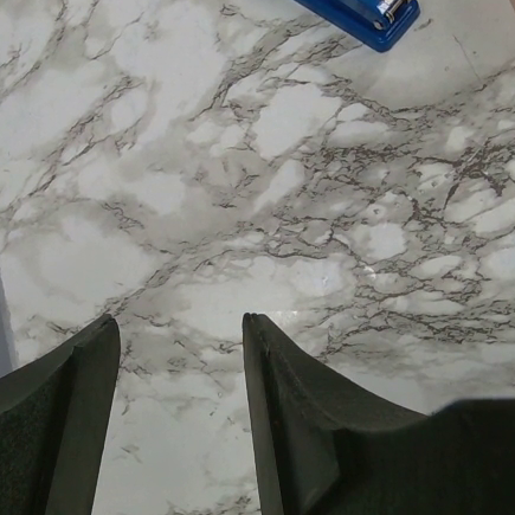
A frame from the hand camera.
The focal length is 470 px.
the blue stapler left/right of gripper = right
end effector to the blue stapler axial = 185 mm
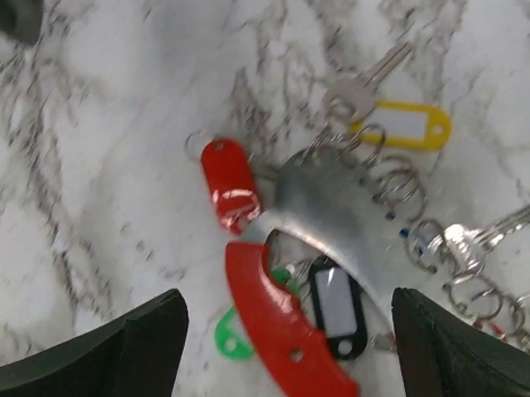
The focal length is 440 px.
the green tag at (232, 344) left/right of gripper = left
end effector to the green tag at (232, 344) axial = 15 mm
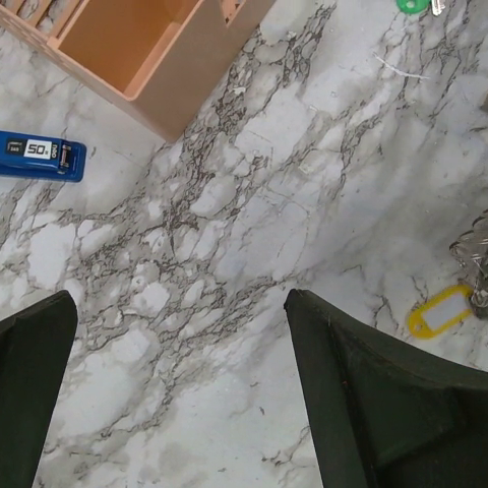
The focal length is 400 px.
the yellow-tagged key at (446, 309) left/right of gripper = right
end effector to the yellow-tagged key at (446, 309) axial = 59 mm
